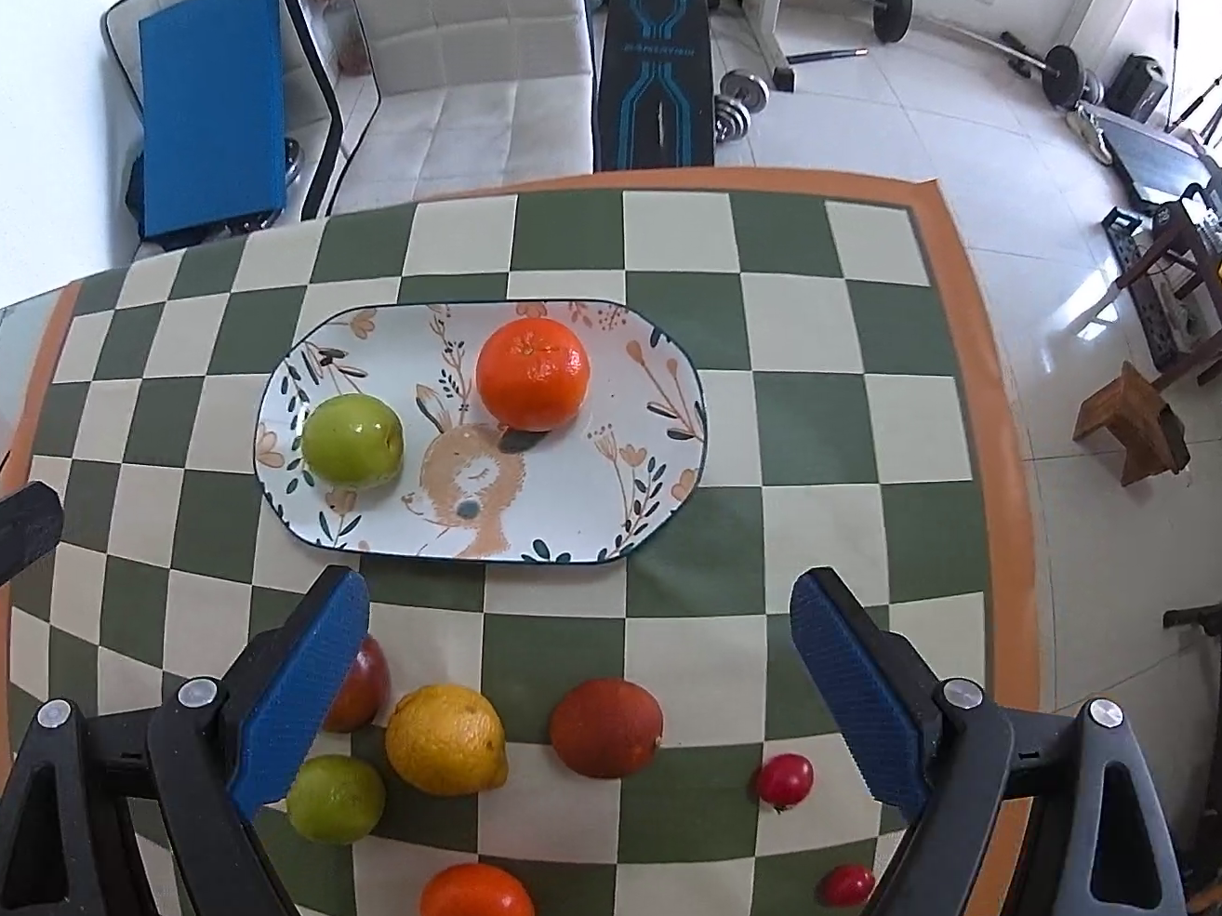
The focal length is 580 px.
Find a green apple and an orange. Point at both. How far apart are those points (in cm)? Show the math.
Green apple: pixel (351, 437), depth ≈ 29.6 cm
Orange: pixel (533, 375), depth ≈ 30.2 cm
Offset in the image plane ≈ 10.5 cm
Depth offset = 30.2 − 29.6 = 0.6 cm
Straight-line distance = √(offset in the image plane² + depth offset²) = √(10.5² + 0.6²) = 10.5 cm
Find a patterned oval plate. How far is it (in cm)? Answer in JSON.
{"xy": [629, 519], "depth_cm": 31.0}
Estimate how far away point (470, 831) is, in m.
0.264
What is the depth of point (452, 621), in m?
0.311
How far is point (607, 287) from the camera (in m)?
0.383
